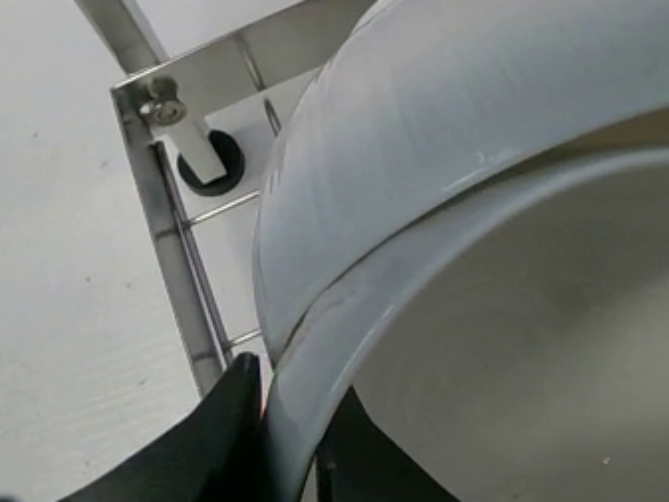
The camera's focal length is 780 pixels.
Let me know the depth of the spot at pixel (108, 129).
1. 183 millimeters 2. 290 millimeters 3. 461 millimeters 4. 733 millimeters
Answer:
2
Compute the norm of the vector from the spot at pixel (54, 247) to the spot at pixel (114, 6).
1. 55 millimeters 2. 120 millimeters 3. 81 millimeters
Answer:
2
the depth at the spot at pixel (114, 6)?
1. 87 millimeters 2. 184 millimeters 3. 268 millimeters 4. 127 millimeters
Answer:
2
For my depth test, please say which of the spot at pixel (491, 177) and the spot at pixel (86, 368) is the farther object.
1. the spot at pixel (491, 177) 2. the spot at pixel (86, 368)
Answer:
2
